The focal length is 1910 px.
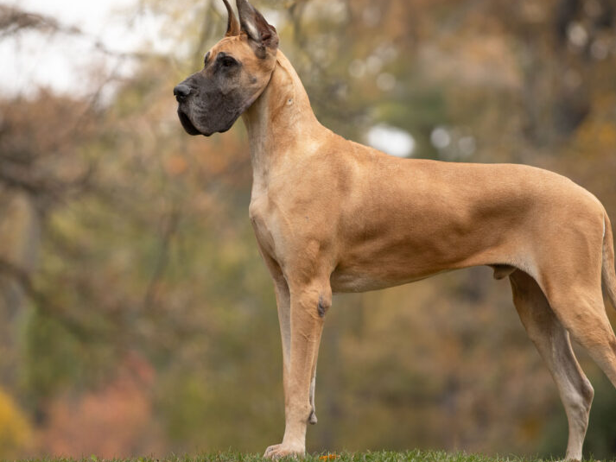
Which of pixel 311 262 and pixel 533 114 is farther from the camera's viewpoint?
pixel 533 114

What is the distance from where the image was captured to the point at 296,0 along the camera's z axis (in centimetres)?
2276

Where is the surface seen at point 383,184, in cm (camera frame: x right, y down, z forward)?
(59, -37, 1503)

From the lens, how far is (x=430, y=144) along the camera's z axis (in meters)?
78.9

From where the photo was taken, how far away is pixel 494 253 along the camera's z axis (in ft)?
49.4

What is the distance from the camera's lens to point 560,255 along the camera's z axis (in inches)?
582

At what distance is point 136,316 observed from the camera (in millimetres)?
42061

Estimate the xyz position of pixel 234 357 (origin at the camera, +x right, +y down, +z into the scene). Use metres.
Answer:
(-2.83, 4.89, 73.84)

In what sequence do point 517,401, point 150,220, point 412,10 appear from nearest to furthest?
point 412,10 → point 150,220 → point 517,401

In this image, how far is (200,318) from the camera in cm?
4717

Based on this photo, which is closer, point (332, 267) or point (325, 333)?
point (332, 267)

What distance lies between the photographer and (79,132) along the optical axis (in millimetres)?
36591

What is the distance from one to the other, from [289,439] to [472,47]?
5604 cm

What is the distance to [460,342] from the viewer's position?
6320 cm

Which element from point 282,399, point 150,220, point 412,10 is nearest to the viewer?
point 412,10

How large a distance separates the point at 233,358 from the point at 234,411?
170 inches

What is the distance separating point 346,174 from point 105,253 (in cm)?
4822

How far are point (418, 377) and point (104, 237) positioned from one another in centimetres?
1193

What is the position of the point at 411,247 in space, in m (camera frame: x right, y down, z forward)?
(0.82, 0.13, 15.04)

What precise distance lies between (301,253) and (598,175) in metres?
33.2

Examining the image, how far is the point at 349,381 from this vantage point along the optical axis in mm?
69115

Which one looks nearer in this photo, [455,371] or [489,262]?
[489,262]

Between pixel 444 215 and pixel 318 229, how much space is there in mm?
1150
